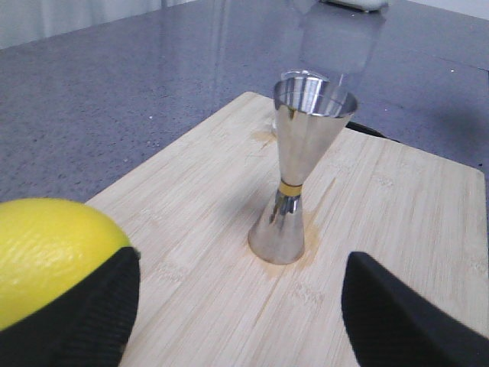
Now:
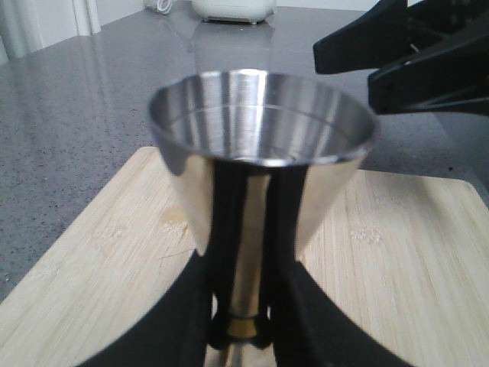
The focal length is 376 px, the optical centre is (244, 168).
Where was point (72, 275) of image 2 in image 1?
[197, 149]
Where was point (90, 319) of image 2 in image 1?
[204, 170]
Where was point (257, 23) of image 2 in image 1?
[369, 12]
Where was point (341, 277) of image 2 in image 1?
[354, 195]
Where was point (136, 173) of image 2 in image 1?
[240, 106]
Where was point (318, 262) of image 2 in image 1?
[343, 184]
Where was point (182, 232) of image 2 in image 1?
[262, 146]
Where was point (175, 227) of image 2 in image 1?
[258, 142]
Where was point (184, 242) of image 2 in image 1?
[262, 151]
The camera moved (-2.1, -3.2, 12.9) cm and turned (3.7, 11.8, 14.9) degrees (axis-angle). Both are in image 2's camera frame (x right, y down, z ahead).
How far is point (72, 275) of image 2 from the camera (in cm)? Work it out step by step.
Same point in image 1: (197, 149)
Lens distortion: small
With the camera's turn undone = (197, 149) rotated by (-3.7, -11.8, -14.9) degrees = (116, 197)
Disparity in y = 197 - 275 = -78 px
Pixels from centre = 197 - 168 = 29 px
Depth = (focal length * move down - pixels from centre * move ahead) / disparity = (376 * (-3.2) - 29 * 12.9) / (-78) = (-1203.2 - 374.1) / (-78) = -1577.3 / (-78) = 20.2 cm
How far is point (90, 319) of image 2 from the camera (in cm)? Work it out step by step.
Same point in image 1: (204, 170)
Lens distortion: small
With the camera's turn undone = (204, 170) rotated by (-3.7, -11.8, -14.9) degrees = (129, 216)
Disparity in y = 216 - 319 = -103 px
Pixels from centre = 216 - 168 = 48 px
Depth = (focal length * move down - pixels from centre * move ahead) / disparity = (376 * (-3.2) - 48 * 12.9) / (-103) = (-1203.2 - 619.2) / (-103) = -1822.4 / (-103) = 17.7 cm
